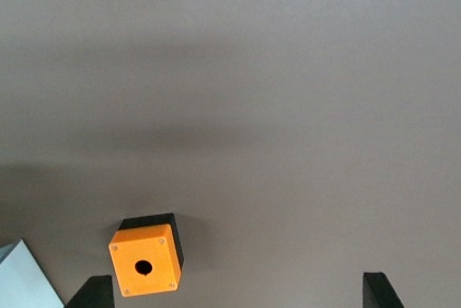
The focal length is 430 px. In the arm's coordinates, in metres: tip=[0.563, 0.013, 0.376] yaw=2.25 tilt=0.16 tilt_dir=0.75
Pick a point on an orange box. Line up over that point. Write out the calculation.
Orange box: at (146, 247)
Spot straight below the gripper: (251, 90)
Gap right in the picture: about -0.131 m
Gap up in the picture: about -0.182 m
Picture right, in the arm's axes = (cos(yaw), sin(yaw)) = (cos(2.25), sin(2.25)) = (-0.628, 0.778)
Picture up, in the arm's axes = (-sin(yaw), cos(yaw)) = (-0.778, -0.628)
Move = gap right * picture right + gap up * picture up = -0.131 * (-0.628, 0.778) + (-0.182) * (-0.778, -0.628) = (0.224, 0.012) m
New position = tip + move = (0.563, 0.013) + (0.224, 0.012) = (0.787, 0.025) m
Distance to move = sqrt(0.224^2 + 0.012^2) = 0.224 m
Already lined up (within 0.02 m)? 0.224 >= 0.02, so no
